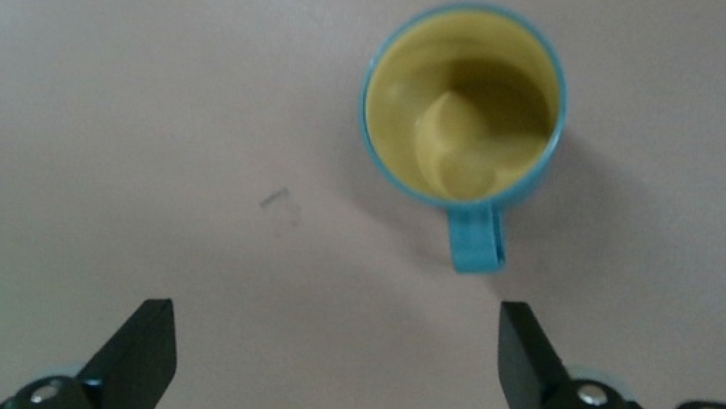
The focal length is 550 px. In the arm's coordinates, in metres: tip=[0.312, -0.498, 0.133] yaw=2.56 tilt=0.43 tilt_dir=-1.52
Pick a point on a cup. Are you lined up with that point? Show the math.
Cup: pixel (463, 90)
Going straight down, the gripper lands at: (424, 303)
Gap right in the picture ≈ 0.028 m
Gap up in the picture ≈ 0.114 m
Picture right, in the arm's axes = (cos(yaw), sin(yaw)) = (cos(2.56), sin(2.56)) = (-0.836, 0.549)
Picture up, in the arm's axes = (-sin(yaw), cos(yaw)) = (-0.549, -0.836)
Move = gap right × picture right + gap up × picture up = 0.028 × (-0.836, 0.549) + 0.114 × (-0.549, -0.836) = (-0.086, -0.080) m
New position = tip + move = (0.312, -0.498) + (-0.086, -0.080) = (0.226, -0.578) m
Distance to move = √((-0.086)² + (-0.080)²) = 0.117 m
Lined up (within 0.02 m)? 0.117 ≥ 0.02, so no
